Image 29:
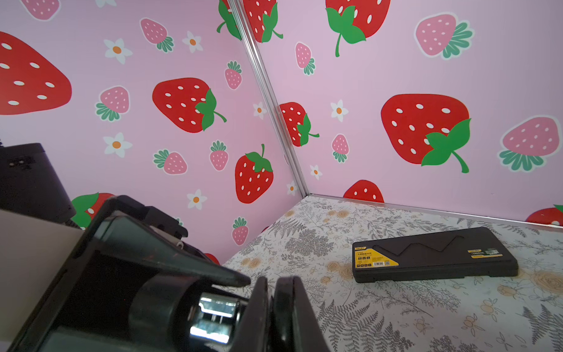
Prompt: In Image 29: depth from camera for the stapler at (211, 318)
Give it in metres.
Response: 0.092m.

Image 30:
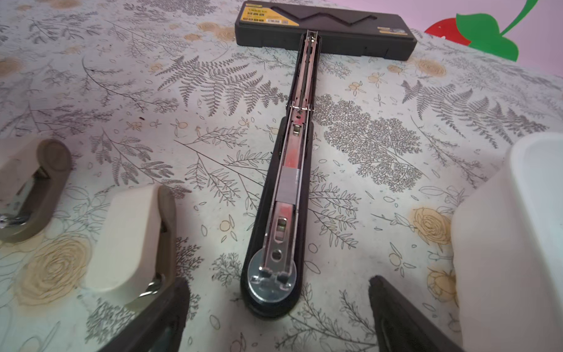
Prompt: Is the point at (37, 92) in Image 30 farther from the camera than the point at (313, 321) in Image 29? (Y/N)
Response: Y.

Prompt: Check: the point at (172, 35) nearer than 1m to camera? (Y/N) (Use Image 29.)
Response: Y.

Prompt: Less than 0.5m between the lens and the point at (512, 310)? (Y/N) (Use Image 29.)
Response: Y.

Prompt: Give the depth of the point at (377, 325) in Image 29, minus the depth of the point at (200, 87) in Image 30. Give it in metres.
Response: 0.113m.

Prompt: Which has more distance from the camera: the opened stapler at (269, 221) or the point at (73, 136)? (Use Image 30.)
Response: The point at (73, 136).

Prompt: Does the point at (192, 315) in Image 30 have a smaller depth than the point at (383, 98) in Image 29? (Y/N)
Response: Y.

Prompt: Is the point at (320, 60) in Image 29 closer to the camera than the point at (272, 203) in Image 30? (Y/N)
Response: N.

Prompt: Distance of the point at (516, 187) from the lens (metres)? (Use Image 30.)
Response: 0.103m.

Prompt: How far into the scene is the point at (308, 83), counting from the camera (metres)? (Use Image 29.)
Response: 0.682m.

